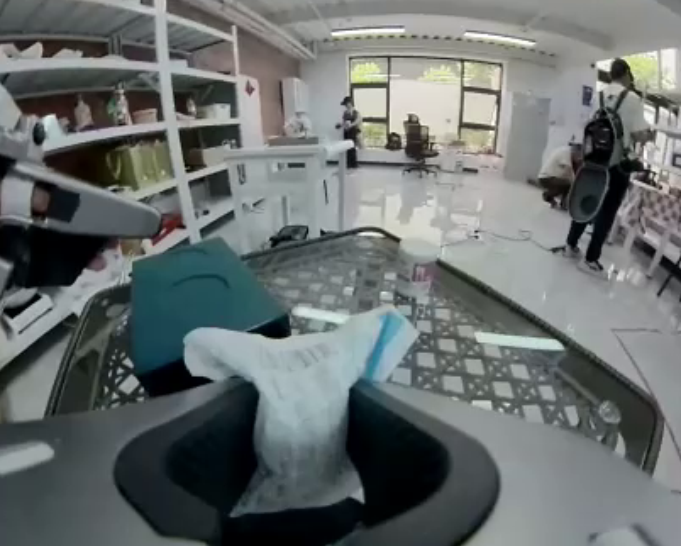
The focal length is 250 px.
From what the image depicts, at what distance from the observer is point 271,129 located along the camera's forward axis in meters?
4.016

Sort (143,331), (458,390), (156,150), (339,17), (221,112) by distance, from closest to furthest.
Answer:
(143,331)
(458,390)
(156,150)
(221,112)
(339,17)

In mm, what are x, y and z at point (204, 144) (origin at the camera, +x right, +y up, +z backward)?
(-1511, 1435, -2394)

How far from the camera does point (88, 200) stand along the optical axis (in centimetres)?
10.1

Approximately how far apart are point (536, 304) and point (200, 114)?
2.913 m

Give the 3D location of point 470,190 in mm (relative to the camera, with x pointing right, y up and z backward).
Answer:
(2052, 1253, -3704)

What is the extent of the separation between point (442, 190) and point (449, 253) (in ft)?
7.104

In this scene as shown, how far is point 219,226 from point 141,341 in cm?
243.5

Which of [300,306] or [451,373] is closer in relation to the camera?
[451,373]

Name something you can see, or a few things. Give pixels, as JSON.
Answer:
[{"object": "crumpled white tissue", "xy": [295, 394]}]

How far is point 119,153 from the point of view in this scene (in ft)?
3.760

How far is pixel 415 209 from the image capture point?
291.3 centimetres

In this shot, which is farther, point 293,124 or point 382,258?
point 293,124

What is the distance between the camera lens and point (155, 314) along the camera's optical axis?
226 mm

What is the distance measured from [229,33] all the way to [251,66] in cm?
67.1

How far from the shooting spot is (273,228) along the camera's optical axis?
2.315m

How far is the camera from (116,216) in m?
0.121

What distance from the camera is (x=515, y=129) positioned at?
4132 millimetres
